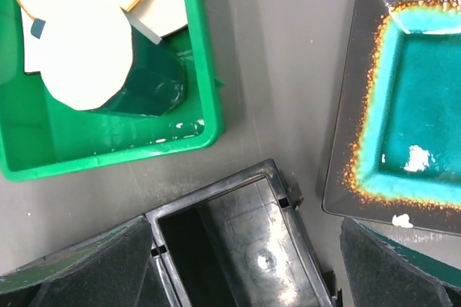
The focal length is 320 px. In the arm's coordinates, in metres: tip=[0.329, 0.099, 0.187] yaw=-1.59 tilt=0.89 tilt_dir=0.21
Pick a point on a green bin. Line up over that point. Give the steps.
Green bin: at (44, 138)
Where the gripper would land: (280, 206)
Gap right in the picture ~ -0.291 m
Gap up in the picture ~ 0.064 m
Picture right, in the arm's axes = (cos(yaw), sin(yaw)) = (cos(-1.59), sin(-1.59)) = (-0.019, -1.000)
Picture up, in the arm's axes = (-sin(yaw), cos(yaw)) = (1.000, -0.019)
Move = gap right * picture right + gap up * picture up = -0.291 * (-0.019, -1.000) + 0.064 * (1.000, -0.019) = (0.070, 0.290) m
Target = tip + move = (0.329, 0.099) + (0.070, 0.290) = (0.399, 0.389) m
Length of the move = sqrt(0.070**2 + 0.290**2) = 0.298 m
Already lined up (within 0.02 m)? 0.298 >= 0.02, so no
